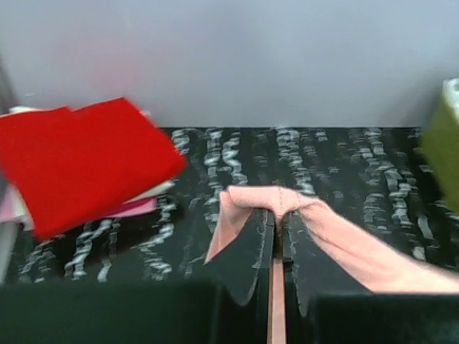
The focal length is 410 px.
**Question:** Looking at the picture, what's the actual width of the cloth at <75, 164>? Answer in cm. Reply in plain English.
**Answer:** The breadth of the cloth at <75, 164> is about 23.6 cm.

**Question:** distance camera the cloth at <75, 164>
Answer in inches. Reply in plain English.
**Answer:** The range from the camera to the cloth at <75, 164> is 26.2 in.

